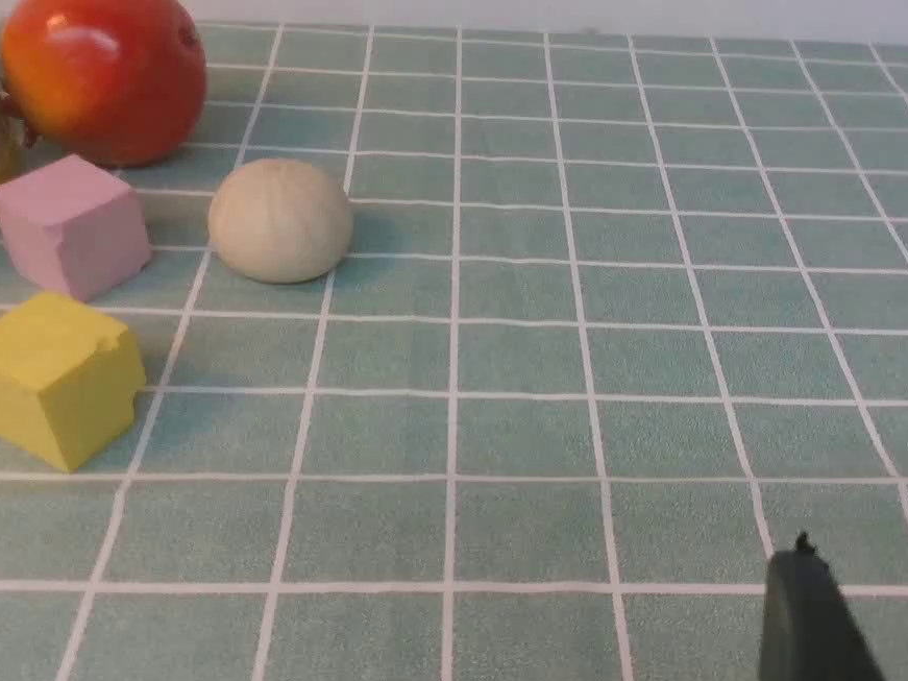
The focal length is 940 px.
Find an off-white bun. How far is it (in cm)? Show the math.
Pixel: (279, 220)
Endpoints: (207, 221), (352, 221)
Size in pixels = 352 − 207 = 145 px
True size ≈ 5.3 cm
Depth = focal length × true size / size in pixels = 940 × 5.3 / 145 = 34.4 cm
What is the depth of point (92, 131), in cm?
37.9
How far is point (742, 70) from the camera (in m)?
0.524
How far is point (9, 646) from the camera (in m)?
0.249
